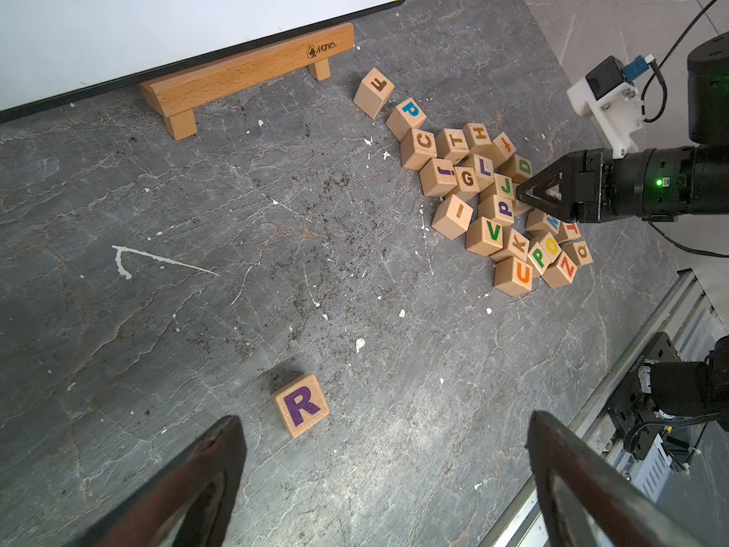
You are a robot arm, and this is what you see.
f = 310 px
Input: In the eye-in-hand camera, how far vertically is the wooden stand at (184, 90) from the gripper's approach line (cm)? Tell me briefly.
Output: Go 9.2 cm up.
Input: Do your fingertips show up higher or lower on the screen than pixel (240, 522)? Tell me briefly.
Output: The fingertips are higher in the photo.
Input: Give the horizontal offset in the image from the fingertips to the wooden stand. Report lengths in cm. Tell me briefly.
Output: My estimate is 14.0 cm left.
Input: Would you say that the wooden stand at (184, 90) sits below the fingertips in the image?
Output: No.
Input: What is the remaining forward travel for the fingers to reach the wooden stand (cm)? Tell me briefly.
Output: Roughly 17.8 cm.
